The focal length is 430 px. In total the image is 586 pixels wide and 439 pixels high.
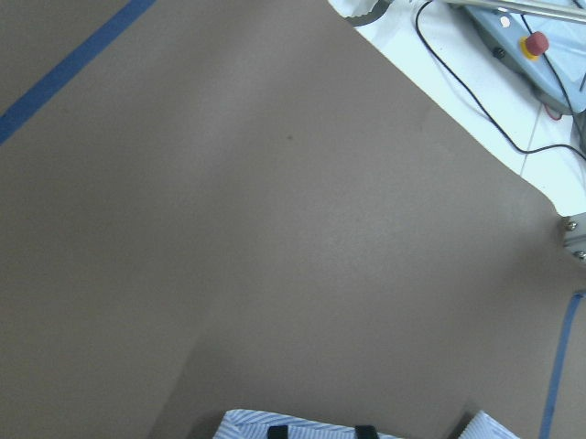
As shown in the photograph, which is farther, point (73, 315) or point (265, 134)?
point (265, 134)

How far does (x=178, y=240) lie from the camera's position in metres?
0.237

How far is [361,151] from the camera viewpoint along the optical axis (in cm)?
31.5

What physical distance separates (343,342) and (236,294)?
2.99 inches

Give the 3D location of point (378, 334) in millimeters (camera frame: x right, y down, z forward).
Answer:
(56, 74, 280)

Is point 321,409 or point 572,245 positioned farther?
point 572,245

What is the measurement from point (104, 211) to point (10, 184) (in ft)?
0.146

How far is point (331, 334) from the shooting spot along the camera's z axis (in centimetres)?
26.5

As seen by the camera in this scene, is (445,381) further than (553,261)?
No

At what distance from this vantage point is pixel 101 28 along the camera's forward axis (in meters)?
0.250

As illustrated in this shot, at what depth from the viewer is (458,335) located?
0.310 meters

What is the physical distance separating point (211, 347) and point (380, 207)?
0.507 feet

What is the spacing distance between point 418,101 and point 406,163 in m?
0.063

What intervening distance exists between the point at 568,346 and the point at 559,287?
0.164ft

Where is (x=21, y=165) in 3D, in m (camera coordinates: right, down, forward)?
(-0.136, -0.028, 0.212)

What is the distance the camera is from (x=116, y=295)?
0.708 feet

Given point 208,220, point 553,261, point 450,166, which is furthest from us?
point 553,261

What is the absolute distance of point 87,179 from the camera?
0.224m

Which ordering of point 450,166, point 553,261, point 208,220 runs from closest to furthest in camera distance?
point 208,220 → point 450,166 → point 553,261

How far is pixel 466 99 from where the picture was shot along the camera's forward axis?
565 mm

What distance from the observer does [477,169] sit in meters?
0.368

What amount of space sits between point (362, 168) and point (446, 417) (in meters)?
0.181

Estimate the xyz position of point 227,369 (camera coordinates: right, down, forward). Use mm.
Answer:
(-36, 80, 231)
